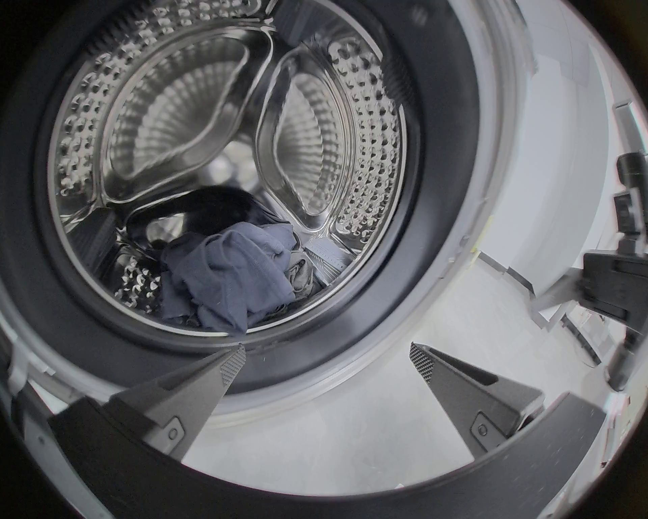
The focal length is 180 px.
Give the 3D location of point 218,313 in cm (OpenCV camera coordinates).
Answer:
(-10.9, 5.6, 16.1)

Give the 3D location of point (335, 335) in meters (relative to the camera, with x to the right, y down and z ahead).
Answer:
(0.014, 0.084, 0.185)

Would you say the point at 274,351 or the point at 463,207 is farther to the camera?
the point at 274,351

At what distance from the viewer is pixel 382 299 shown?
184mm

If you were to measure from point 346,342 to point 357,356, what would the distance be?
0.019 meters

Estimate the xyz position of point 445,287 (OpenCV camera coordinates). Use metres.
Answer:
(0.149, 0.035, 0.187)

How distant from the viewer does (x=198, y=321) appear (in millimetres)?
164

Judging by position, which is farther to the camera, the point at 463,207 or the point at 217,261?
the point at 217,261

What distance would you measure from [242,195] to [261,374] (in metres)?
0.285

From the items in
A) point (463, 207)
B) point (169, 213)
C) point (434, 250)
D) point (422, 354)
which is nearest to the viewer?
point (422, 354)

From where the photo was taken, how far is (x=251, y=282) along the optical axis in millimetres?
176

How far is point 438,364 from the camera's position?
0.213 feet

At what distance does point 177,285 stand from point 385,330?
9.24 inches

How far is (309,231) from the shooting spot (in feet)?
1.302

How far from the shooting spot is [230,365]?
0.078 m

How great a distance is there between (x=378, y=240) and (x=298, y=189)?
230 mm

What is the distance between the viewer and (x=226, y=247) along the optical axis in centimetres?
16.6

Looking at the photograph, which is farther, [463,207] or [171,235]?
[171,235]

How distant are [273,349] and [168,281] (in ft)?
0.479

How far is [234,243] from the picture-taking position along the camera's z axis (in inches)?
6.69

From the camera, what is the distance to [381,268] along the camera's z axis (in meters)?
0.195

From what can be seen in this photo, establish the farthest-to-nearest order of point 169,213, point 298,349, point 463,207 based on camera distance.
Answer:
1. point 169,213
2. point 298,349
3. point 463,207

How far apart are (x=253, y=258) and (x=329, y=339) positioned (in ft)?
0.397
